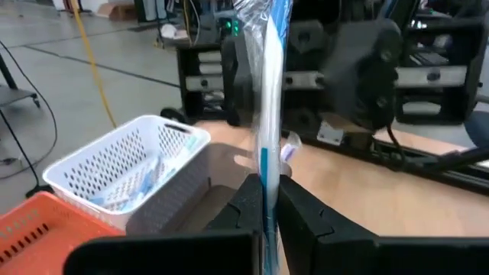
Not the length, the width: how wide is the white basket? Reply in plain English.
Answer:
187 millimeters, roughly.
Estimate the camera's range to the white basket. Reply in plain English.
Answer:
Maybe 383 millimeters.
